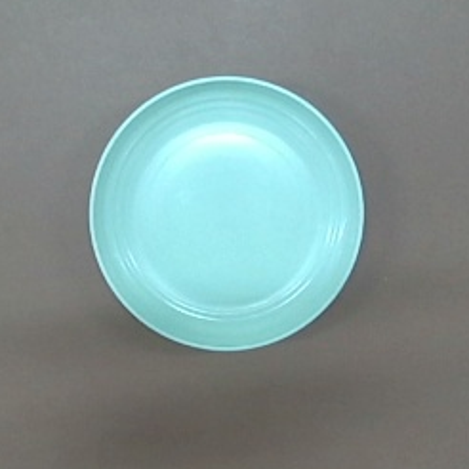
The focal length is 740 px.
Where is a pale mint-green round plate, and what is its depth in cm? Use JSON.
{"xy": [225, 187], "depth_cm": 54.6}
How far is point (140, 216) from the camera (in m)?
0.548
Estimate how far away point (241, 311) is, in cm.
55.8
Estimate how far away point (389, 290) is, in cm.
56.8
